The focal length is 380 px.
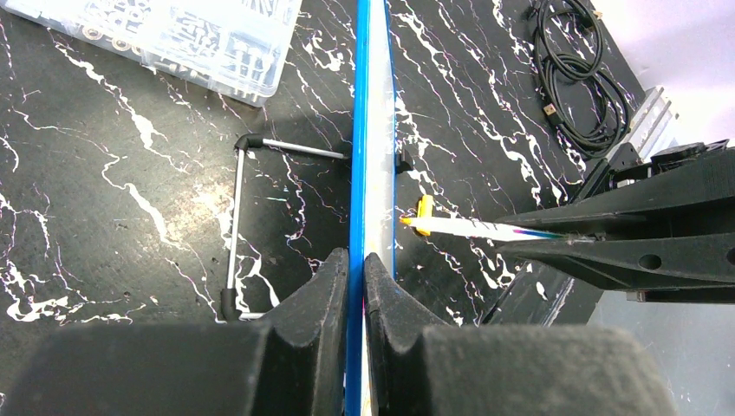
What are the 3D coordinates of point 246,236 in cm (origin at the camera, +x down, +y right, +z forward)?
(2.0, -9.6, 31.4)

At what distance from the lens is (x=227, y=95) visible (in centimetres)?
32.8

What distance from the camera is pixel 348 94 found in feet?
1.267

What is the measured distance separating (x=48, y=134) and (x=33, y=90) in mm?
34

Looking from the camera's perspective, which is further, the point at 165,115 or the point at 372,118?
the point at 165,115

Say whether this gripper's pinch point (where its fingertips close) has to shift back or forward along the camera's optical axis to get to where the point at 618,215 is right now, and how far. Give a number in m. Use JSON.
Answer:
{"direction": "forward", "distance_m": 0.050}

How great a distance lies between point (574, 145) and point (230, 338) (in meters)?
0.609

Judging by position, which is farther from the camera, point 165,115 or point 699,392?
point 699,392

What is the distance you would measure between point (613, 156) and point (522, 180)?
21.9 cm

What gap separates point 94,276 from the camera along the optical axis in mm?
262

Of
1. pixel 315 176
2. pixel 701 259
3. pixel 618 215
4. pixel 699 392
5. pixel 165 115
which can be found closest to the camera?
pixel 701 259

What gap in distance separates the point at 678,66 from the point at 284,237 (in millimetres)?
748

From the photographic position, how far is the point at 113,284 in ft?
0.875

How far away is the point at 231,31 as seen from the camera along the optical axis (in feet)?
1.068

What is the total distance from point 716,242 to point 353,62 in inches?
13.34

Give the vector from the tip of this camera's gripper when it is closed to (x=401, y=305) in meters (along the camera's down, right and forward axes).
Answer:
(0.004, 0.012, -0.062)

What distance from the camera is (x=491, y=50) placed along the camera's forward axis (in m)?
0.500

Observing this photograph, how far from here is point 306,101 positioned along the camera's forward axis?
1.189 ft

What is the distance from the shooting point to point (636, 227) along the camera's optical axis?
7.99 inches

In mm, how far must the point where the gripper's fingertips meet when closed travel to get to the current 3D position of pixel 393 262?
211

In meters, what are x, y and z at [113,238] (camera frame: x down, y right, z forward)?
(0.020, -0.181, 0.272)

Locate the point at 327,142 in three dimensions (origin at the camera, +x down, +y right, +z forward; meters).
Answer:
(-0.067, -0.033, 0.365)

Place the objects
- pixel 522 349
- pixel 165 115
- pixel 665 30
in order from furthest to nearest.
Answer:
pixel 665 30 > pixel 165 115 > pixel 522 349

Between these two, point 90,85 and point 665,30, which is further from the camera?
point 665,30

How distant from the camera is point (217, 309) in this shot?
11.57 inches

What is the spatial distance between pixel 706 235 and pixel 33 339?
0.393 meters

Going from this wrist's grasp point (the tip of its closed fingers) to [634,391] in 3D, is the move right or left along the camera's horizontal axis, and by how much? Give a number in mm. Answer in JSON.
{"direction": "right", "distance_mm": 25}
